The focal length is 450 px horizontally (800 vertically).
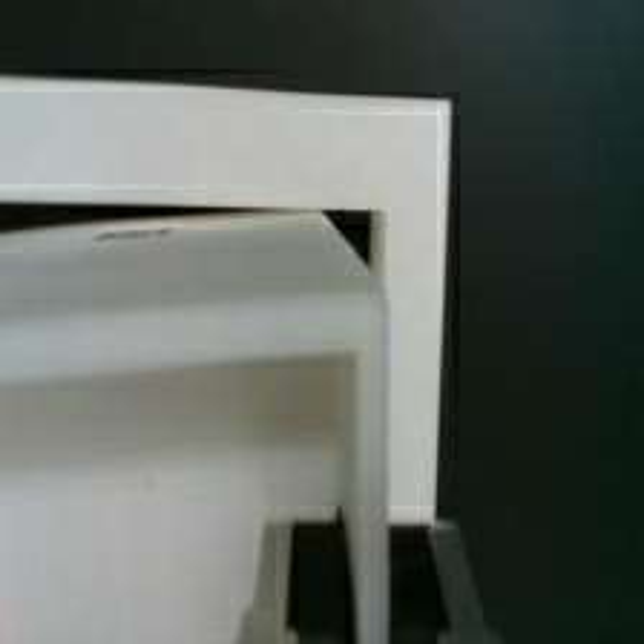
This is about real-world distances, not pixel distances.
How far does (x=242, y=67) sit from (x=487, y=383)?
0.120m

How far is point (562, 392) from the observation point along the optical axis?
0.627ft

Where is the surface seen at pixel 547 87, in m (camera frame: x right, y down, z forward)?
(0.087, -0.051, 0.179)

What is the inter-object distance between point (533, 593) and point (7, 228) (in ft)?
0.722

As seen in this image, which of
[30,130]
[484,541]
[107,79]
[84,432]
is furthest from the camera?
[484,541]

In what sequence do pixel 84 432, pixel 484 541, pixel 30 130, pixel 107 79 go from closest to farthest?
1. pixel 84 432
2. pixel 30 130
3. pixel 107 79
4. pixel 484 541

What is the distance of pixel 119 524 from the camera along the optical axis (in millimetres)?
112

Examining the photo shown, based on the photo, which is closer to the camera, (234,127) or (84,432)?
(84,432)

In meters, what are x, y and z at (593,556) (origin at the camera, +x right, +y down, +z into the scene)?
(0.117, 0.059, 0.200)

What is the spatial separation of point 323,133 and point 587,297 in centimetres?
12.1

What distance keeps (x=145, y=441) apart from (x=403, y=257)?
0.279 feet

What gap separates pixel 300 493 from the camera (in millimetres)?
116

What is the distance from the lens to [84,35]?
6.31 inches

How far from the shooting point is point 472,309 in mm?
184

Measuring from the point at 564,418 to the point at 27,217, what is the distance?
20.9 centimetres

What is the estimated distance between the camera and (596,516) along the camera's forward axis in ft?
0.650

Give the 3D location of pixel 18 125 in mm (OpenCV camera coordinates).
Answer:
(-91, -32, 135)

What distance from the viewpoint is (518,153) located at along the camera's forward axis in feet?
0.591

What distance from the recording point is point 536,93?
0.586ft

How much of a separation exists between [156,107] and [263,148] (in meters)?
0.033

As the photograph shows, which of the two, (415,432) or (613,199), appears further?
(613,199)

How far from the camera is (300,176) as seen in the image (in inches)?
5.72

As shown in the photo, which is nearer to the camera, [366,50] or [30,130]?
[30,130]
